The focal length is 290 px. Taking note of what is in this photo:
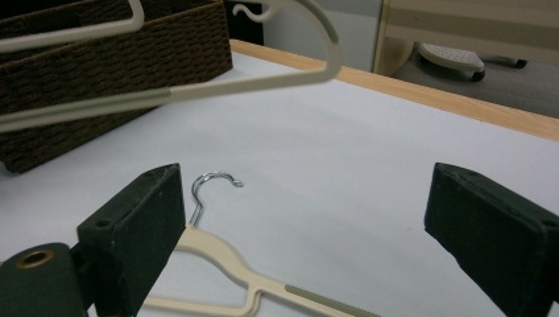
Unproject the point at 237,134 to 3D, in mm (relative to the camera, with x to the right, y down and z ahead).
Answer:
(-56, -33, 395)

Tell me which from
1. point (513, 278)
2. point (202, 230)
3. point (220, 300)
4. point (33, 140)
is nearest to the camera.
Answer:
point (513, 278)

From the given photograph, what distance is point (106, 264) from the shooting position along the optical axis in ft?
0.20

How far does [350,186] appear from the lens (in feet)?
1.02

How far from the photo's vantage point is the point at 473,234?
0.253 feet

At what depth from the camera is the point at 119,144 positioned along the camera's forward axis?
39.4 centimetres

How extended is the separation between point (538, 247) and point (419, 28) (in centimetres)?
149.9

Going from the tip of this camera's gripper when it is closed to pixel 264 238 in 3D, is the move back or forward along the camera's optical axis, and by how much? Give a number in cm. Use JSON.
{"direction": "forward", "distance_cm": 15.7}

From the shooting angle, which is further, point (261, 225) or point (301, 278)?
point (261, 225)

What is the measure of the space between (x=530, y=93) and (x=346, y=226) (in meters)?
1.80

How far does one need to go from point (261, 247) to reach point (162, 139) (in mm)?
226

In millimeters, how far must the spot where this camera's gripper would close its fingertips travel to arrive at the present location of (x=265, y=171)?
227

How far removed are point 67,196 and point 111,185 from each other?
0.05 m

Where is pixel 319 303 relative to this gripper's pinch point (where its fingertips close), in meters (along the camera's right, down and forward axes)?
(0.023, 0.105, 0.108)

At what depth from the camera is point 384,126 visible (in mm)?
385

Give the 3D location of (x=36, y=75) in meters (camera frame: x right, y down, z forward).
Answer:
(-0.284, -0.096, 0.333)

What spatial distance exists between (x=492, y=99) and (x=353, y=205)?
1605 millimetres

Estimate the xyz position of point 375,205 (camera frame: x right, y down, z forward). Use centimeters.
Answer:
(9.7, 4.7, 28.8)

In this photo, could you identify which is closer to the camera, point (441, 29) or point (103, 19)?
point (103, 19)

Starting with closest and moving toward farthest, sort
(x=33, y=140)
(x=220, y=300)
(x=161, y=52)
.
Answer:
(x=220, y=300) → (x=33, y=140) → (x=161, y=52)

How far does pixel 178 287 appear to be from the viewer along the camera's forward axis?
0.781 feet

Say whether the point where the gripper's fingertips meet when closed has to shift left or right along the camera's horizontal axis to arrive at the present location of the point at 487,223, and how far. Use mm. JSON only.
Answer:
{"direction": "right", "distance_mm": 44}

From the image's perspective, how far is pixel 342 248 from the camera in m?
0.26

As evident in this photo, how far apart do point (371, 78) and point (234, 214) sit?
0.38 metres

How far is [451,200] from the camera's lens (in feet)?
0.28

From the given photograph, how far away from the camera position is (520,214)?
0.213 ft

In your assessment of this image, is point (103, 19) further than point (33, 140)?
Yes
